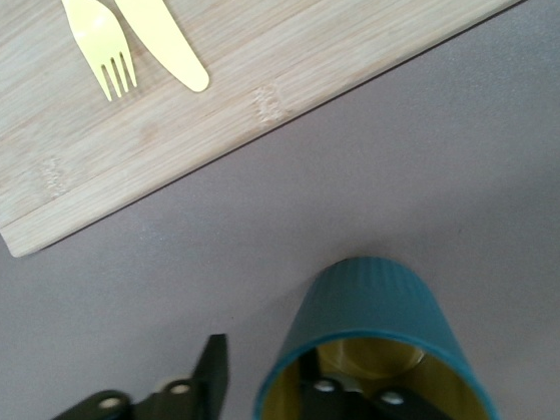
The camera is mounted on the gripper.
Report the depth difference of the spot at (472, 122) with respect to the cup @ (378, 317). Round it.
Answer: 2 in.
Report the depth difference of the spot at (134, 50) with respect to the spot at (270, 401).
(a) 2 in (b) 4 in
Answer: (a) 2 in
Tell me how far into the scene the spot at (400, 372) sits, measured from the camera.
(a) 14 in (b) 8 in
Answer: (b) 8 in
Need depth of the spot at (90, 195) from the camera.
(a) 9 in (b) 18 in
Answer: (a) 9 in
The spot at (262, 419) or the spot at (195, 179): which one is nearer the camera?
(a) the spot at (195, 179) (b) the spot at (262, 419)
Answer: (b) the spot at (262, 419)
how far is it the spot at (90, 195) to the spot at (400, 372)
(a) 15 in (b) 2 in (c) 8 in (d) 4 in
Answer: (c) 8 in
